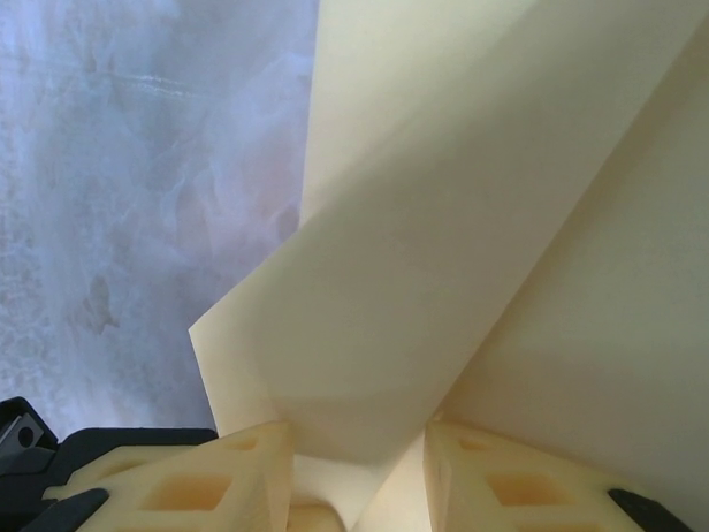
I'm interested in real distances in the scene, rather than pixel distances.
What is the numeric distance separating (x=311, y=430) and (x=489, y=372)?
4.1cm

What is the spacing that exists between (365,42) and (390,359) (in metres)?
0.06

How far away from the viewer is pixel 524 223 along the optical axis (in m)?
0.07

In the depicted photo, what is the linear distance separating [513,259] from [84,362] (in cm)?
24.9

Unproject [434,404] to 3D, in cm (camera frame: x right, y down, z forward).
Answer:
(1.6, 2.8, 9.1)

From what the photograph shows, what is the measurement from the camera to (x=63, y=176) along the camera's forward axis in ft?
0.74

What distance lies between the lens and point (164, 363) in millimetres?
177

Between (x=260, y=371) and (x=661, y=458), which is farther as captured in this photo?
(x=260, y=371)

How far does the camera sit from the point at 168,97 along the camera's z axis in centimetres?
14.8

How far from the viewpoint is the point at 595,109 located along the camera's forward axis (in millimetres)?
66

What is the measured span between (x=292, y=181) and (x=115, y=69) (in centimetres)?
10.9

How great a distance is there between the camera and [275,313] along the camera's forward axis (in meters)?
0.10

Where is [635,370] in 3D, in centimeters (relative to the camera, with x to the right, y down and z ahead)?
(4.2, 1.6, 6.7)

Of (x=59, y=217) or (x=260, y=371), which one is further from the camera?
(x=59, y=217)

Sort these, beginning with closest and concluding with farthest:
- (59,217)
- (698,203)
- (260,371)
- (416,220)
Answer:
(698,203)
(416,220)
(260,371)
(59,217)

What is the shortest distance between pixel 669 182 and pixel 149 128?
15.6cm

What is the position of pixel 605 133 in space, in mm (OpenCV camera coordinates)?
(37, -19, 65)

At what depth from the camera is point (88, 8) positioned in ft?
0.59

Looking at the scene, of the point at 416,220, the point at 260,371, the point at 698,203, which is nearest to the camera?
the point at 698,203

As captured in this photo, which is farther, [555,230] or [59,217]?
[59,217]

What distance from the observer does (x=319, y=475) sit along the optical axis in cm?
10.2

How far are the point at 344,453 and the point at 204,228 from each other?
0.271 ft

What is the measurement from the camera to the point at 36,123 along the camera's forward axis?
0.804 ft
